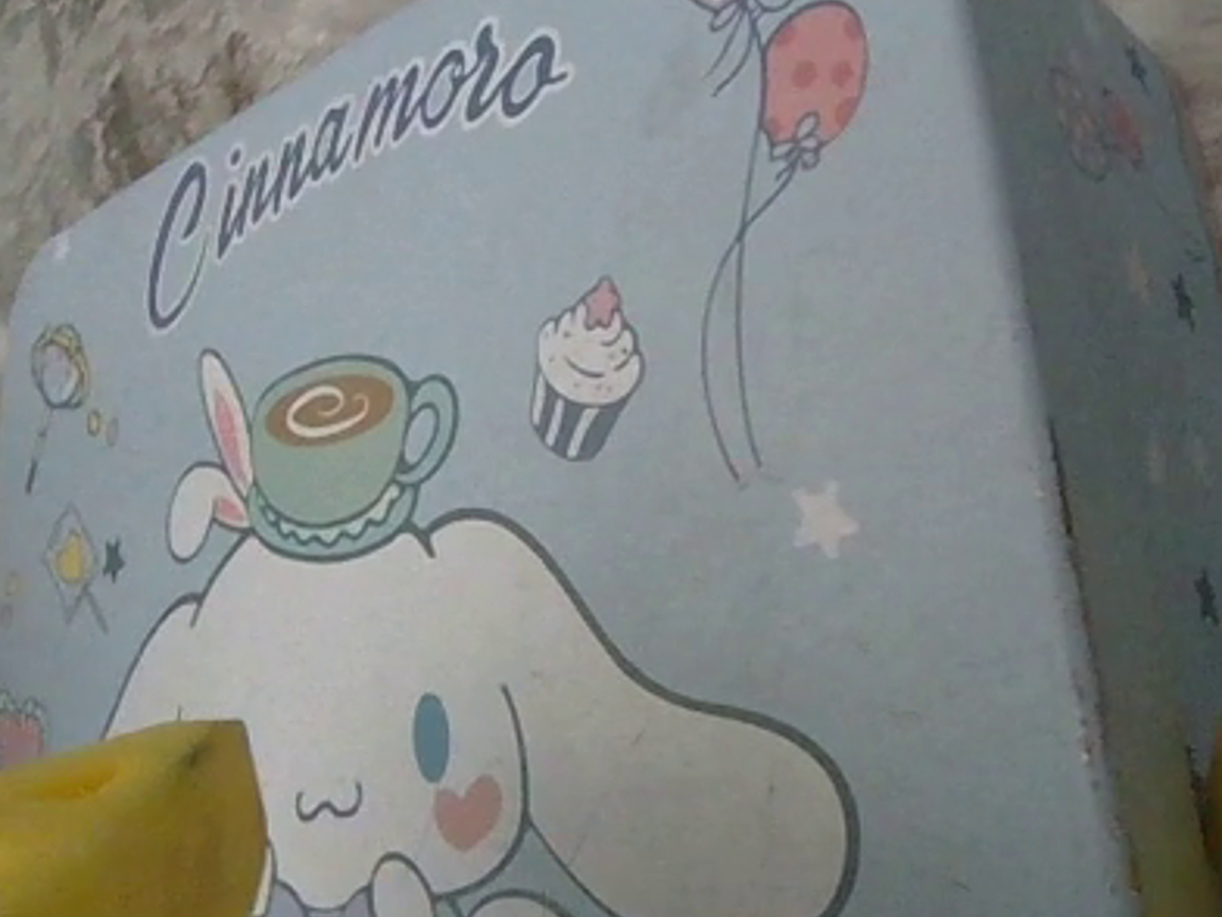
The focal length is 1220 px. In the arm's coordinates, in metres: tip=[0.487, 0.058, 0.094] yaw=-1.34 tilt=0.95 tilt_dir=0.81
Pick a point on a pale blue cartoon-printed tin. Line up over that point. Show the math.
Pale blue cartoon-printed tin: pixel (665, 419)
Where the gripper would land: (745, 770)
Offset right in the picture ≈ -0.007 m
Offset up in the picture ≈ 0.028 m
Picture right, in the arm's axes = (cos(yaw), sin(yaw)) = (cos(-1.34), sin(-1.34)) = (0.229, -0.973)
Picture up, in the arm's axes = (-sin(yaw), cos(yaw)) = (0.973, 0.229)
Move = offset right * picture right + offset up * picture up = -0.007 * (0.229, -0.973) + 0.028 * (0.973, 0.229) = (0.026, 0.013) m
Target = tip + move = (0.487, 0.058) + (0.026, 0.013) = (0.513, 0.071) m
Distance to move = sqrt(0.026^2 + 0.013^2) = 0.029 m
Lined up before the move (within 0.02 m)? 0.029 >= 0.02, so no
